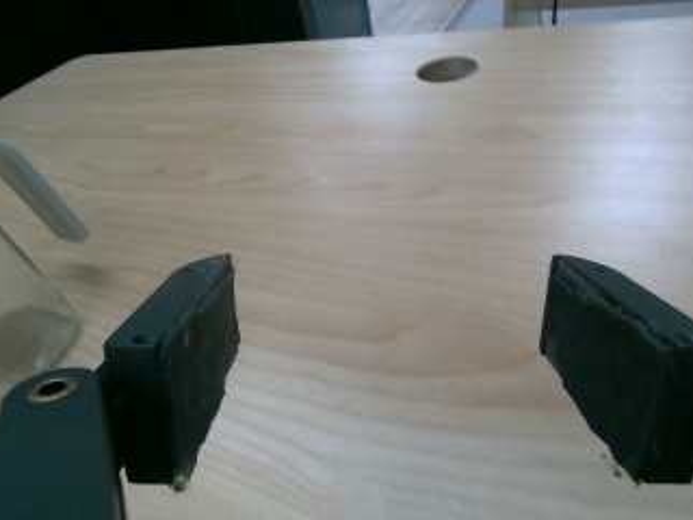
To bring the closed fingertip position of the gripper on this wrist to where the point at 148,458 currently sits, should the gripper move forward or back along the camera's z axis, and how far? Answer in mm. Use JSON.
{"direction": "back", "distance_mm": 41}

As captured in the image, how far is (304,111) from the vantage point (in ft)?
1.246

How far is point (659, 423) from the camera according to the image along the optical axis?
6.7 cm

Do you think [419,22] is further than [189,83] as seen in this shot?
Yes

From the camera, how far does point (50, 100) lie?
542 mm

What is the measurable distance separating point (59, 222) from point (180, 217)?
71 millimetres

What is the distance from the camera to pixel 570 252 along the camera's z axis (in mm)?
214

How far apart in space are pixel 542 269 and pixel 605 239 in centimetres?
3.5

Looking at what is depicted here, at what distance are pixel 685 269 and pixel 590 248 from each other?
0.037 meters

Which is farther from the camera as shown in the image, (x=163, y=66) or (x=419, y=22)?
(x=419, y=22)

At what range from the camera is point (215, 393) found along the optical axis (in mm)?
85

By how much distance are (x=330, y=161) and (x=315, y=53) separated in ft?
0.714

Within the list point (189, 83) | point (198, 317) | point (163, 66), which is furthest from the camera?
point (163, 66)

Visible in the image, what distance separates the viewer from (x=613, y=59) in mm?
340

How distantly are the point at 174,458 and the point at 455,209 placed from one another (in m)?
0.208

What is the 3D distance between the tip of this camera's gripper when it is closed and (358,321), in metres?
0.100

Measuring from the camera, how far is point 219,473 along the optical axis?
0.171m

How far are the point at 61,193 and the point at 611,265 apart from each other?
37.5cm

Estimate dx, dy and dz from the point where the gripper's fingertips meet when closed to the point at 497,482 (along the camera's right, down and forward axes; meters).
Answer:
(0.038, 0.065, 0.038)

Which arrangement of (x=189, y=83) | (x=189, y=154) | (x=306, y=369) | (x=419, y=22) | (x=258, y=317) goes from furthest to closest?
(x=419, y=22) → (x=189, y=83) → (x=189, y=154) → (x=258, y=317) → (x=306, y=369)

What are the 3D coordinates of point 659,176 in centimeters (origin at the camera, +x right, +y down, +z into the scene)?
(16.1, -4.3, 23.8)

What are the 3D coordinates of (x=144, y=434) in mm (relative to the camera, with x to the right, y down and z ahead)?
(-30, 26, 70)

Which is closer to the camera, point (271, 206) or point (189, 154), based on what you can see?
point (271, 206)

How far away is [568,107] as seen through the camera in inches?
11.97

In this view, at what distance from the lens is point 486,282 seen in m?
0.211

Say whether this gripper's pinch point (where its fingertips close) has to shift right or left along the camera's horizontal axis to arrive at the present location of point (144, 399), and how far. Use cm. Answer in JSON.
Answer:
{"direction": "left", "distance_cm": 3.9}

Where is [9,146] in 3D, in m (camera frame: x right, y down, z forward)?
(-0.156, -0.053, 0.218)
